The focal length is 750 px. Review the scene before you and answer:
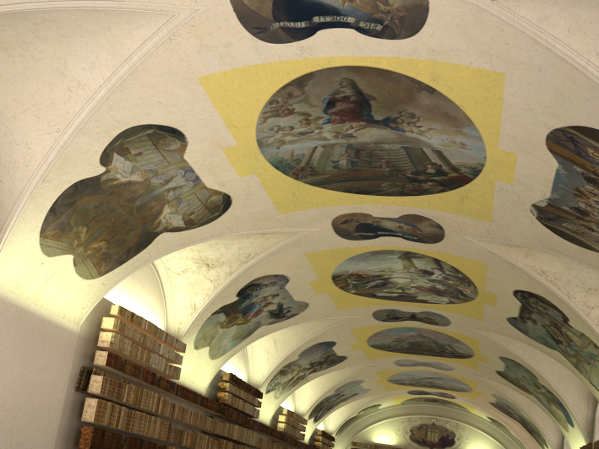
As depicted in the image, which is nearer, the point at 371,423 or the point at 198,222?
the point at 198,222

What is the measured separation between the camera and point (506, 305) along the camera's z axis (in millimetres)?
19304

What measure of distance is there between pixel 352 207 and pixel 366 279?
5.08 meters

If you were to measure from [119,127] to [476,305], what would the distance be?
40.8 ft

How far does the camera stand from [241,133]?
1255 centimetres

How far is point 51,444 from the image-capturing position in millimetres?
13595

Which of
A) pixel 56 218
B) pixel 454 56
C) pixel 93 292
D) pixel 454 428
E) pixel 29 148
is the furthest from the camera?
pixel 454 428

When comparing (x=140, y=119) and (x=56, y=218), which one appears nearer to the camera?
(x=140, y=119)

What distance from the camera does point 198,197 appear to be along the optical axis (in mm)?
14197

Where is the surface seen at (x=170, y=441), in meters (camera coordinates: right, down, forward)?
(-3.13, 5.28, 17.72)

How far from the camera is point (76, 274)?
13.7 meters

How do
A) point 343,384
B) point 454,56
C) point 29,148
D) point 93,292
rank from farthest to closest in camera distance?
point 343,384 → point 93,292 → point 29,148 → point 454,56

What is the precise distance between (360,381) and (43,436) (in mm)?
22021

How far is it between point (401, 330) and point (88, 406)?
13.6 meters

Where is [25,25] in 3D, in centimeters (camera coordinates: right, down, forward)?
(-349, -253, 955)

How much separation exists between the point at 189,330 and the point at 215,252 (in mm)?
2539

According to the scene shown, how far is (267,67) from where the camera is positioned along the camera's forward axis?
10871 millimetres

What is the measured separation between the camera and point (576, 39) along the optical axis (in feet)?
29.0

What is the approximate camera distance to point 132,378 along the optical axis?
629 inches

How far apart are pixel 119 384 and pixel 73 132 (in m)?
6.06

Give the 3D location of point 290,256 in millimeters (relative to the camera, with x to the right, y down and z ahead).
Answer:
(-226, 765, 18044)

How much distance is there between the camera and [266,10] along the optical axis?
970cm
